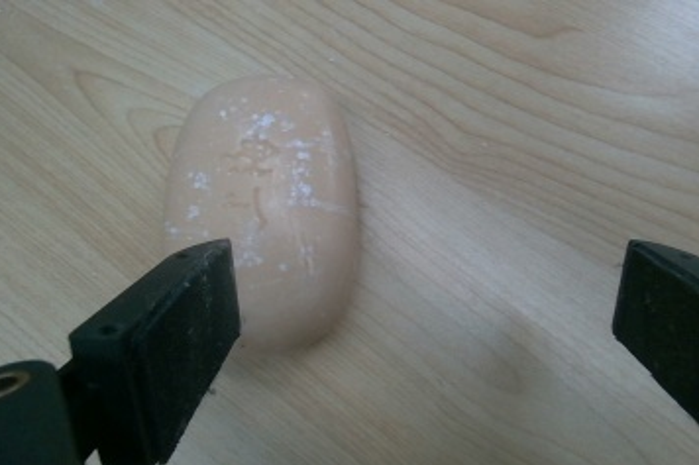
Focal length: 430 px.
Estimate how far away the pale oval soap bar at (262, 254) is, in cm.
13.3
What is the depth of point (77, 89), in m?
0.166
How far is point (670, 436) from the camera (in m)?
0.122
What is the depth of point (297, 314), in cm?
11.6
